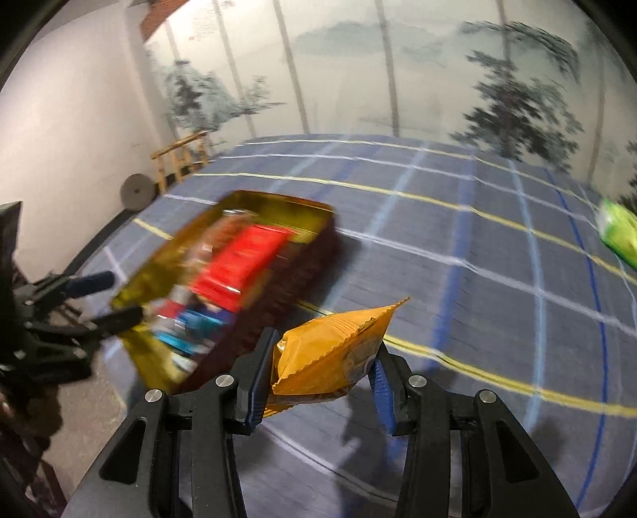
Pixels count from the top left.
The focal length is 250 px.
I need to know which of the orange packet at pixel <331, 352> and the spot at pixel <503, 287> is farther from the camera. spot at pixel <503, 287>
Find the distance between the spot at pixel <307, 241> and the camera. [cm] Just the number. 21.3
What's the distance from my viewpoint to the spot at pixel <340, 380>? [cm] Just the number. 8.7
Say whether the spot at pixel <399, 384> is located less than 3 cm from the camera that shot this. no
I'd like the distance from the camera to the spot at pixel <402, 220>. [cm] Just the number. 28.9
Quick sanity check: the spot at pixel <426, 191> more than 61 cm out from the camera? no
